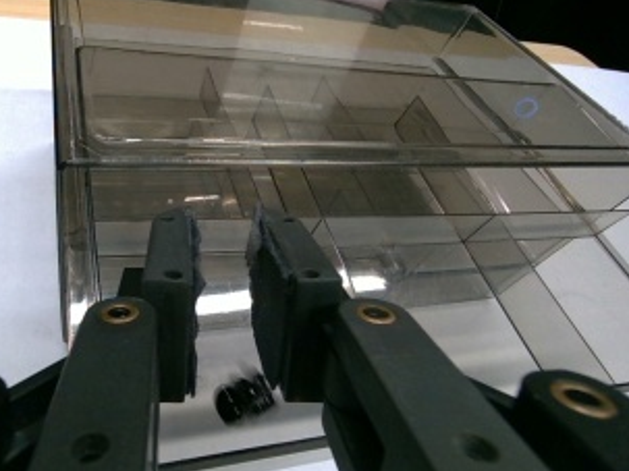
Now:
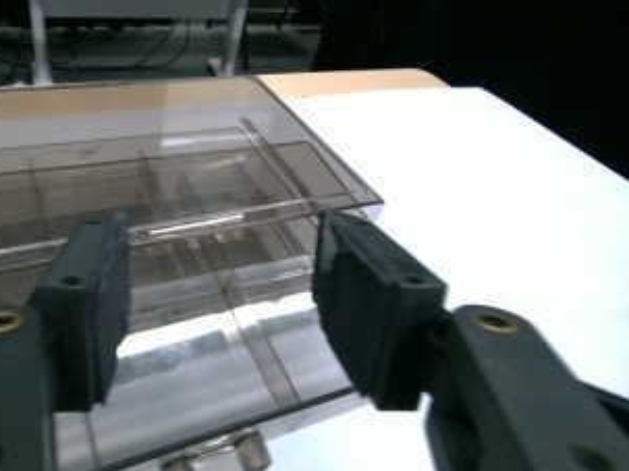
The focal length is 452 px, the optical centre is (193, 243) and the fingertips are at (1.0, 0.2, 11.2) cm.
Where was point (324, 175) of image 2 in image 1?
[574, 124]
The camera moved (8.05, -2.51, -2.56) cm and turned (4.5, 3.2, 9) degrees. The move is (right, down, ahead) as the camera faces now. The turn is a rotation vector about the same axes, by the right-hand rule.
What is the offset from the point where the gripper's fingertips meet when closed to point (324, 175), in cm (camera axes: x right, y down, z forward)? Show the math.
In image 1: (574, 124)
Lens distortion: small
Without the rotation = (574, 124) rotated by (-4.5, -3.2, -9) degrees = (507, 113)
Shift in x = 507 − 324 = 183 px
Pixels from centre = 507 − 193 = 314 px
Depth = (focal length × move right − pixels from centre × move ahead) / shift = (452 × 8.05 − 314 × (-2.56)) / 183 = (3638.6 − (-803.84)) / 183 = 4442.44 / 183 = 24.3 cm
Right of the camera = (x − centre x) × depth / focal length = (324 − 193) × 24.3 / 452 = 7.0 cm
Down from the camera = (y − centre y) × depth / focal length = (175 − 243) × 24.3 / 452 = -3.7 cm
Offset = (right, down, depth) − fingertips = (7.0, -3.7, 24.3) − (1.0, 0.2, 11.2) = (6.0, -3.9, 13.1) cm
Is that point where the fingertips would close? no
